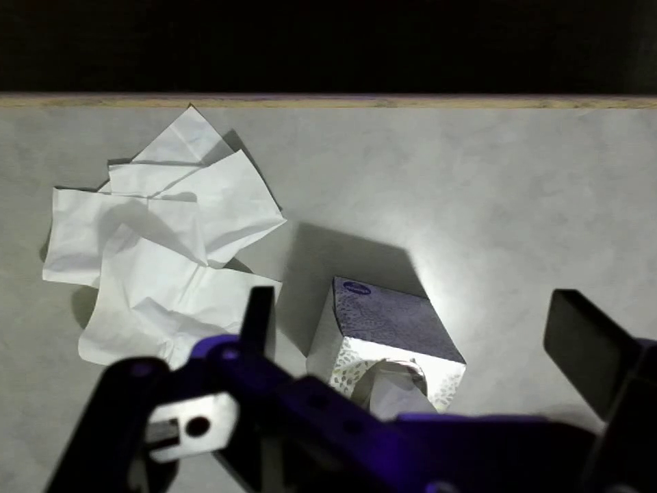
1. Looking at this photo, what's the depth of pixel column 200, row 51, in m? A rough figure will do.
1.19 m.
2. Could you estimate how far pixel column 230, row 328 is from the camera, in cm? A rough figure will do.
53 cm.
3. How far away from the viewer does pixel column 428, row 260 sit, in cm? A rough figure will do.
55 cm.
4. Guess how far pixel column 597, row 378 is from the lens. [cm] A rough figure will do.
13 cm.
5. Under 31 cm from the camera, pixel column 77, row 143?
No.
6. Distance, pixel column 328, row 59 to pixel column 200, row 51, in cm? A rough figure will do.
30 cm.
